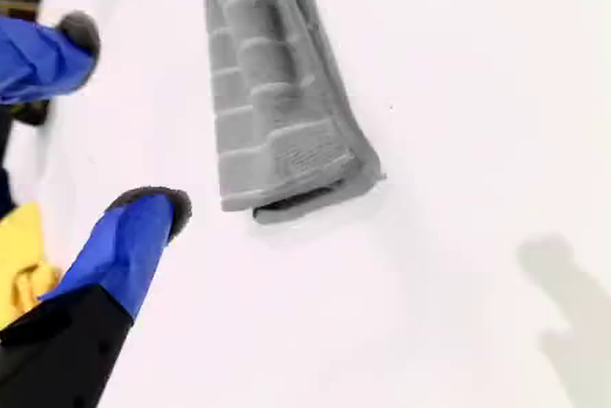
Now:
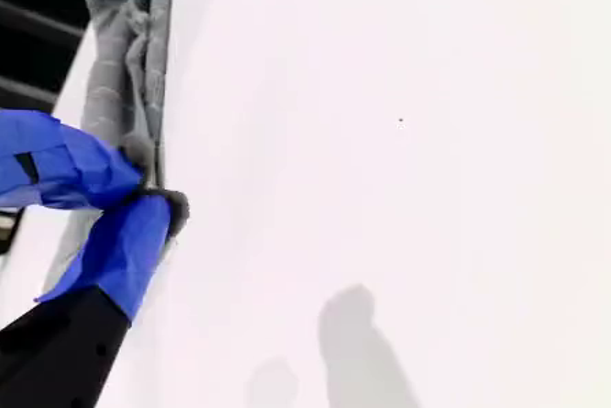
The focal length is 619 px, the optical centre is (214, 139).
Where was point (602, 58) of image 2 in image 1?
out of view
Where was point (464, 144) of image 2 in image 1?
out of view
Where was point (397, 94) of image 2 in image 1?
out of view
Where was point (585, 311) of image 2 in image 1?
out of view
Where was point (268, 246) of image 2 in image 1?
[599, 57]
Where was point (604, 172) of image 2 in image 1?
out of view
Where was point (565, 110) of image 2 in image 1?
out of view
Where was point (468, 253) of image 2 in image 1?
out of view
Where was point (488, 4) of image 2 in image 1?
out of view
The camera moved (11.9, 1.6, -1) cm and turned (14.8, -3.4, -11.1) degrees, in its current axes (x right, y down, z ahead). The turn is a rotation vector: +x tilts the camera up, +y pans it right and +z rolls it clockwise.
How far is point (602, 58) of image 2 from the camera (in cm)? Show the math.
Same point in image 1: out of view, so can't triangulate
Depth by eye ≈ 11.8 cm
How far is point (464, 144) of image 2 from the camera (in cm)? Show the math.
Same point in image 1: out of view, so can't triangulate
Depth by eye ≈ 14.2 cm
